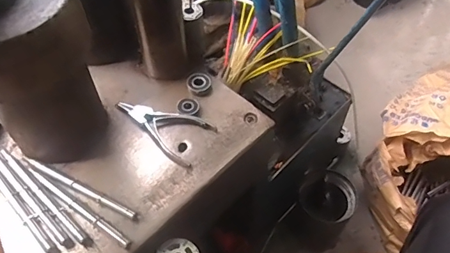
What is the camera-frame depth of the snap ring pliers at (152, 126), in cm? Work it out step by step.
Edges: (116, 105), (216, 130)
Actual size across the line of sight ≈ 13.9 cm
Size in the image = √((216 − 116)² + (130 − 105)²) = 103 px
Focal length ≈ 420 px
Depth = focal length × actual size / size in the image = 420 × 13.9 / 103 = 56.7 cm
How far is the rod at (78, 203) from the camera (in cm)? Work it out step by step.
Edges: (15, 156), (126, 248)
Actual size across the line of sight ≈ 16.9 cm
Size in the image = √((126 − 15)² + (248 − 156)²) = 144 px
Depth = focal length × actual size / size in the image = 420 × 16.9 / 144 = 49.3 cm
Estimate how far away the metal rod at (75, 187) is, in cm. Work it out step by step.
Edges: (25, 160), (138, 216)
Actual size across the line of sight ≈ 15.1 cm
Size in the image = √((138 − 25)² + (216 − 160)²) = 126 px
Depth = focal length × actual size / size in the image = 420 × 15.1 / 126 = 50.3 cm
